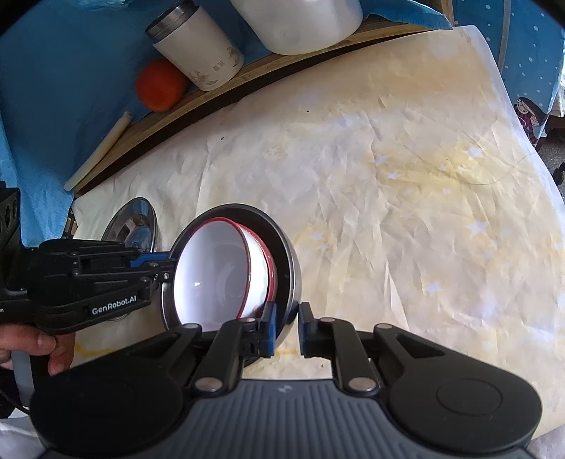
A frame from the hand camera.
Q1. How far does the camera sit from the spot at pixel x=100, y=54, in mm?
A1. I'd estimate 222 mm.

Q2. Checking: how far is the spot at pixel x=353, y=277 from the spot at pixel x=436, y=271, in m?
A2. Best guess: 0.061 m.

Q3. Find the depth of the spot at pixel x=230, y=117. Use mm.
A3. 308 mm.

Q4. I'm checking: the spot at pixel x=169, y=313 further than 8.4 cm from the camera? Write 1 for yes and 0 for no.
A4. 1

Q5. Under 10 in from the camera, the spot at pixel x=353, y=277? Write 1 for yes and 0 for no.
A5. 1

